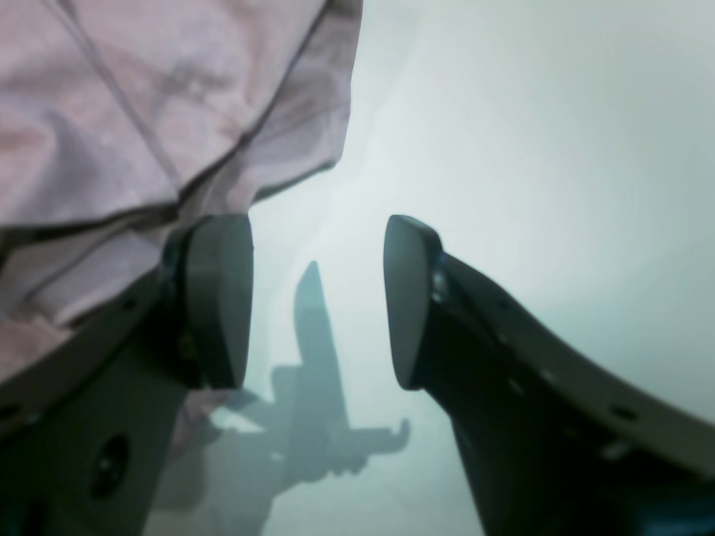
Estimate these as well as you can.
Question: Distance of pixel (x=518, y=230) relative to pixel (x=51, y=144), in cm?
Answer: 19.9 cm

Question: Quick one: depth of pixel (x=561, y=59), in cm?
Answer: 20.5 cm

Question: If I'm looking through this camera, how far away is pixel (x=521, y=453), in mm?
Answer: 64 mm

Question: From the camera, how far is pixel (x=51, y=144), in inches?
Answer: 4.9 in

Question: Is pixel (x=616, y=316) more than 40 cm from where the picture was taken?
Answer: no

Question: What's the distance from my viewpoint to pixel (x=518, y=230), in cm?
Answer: 21.0 cm

